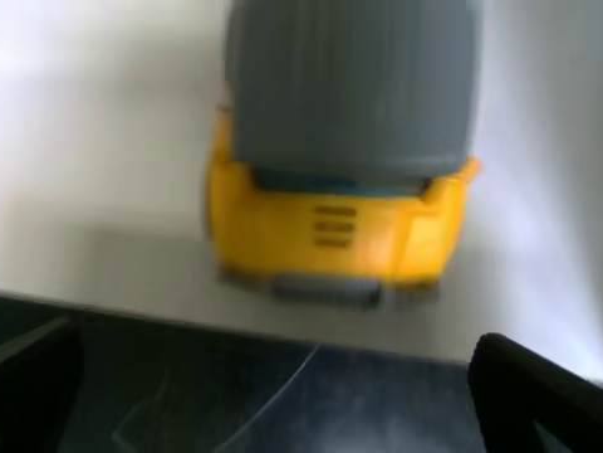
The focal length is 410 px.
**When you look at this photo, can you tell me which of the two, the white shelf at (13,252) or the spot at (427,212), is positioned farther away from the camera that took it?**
The white shelf at (13,252)

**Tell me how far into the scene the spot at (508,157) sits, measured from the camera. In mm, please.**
127 mm

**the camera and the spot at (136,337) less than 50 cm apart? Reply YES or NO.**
YES

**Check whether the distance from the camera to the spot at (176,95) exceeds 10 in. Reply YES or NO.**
NO

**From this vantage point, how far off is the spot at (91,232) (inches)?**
4.8 in

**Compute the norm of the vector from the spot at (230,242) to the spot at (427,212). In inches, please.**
1.6 in

